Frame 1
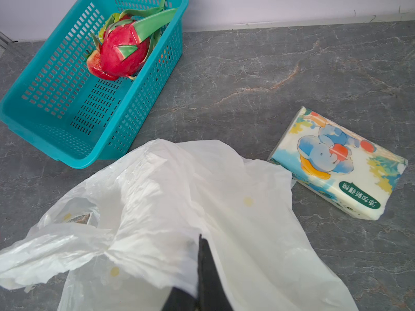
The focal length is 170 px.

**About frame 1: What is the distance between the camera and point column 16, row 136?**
417 mm

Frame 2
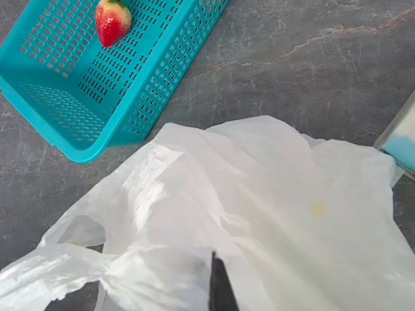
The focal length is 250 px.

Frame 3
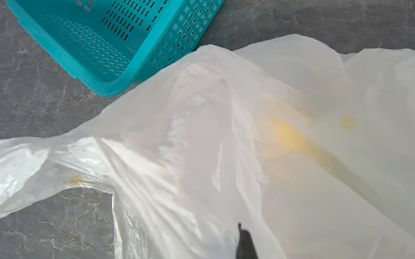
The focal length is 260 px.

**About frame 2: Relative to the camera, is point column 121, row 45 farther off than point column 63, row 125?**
Yes

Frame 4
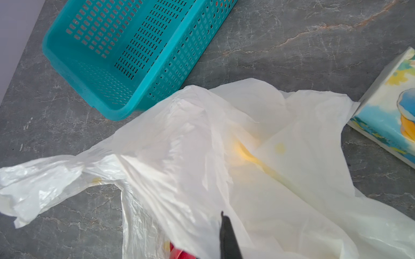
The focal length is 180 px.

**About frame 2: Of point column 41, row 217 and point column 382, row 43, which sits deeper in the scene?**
Point column 41, row 217

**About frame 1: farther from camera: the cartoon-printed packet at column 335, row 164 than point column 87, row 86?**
No

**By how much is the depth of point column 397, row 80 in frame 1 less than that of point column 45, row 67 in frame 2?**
76 mm

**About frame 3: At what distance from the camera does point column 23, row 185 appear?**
143 mm

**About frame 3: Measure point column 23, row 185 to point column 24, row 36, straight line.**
482 mm

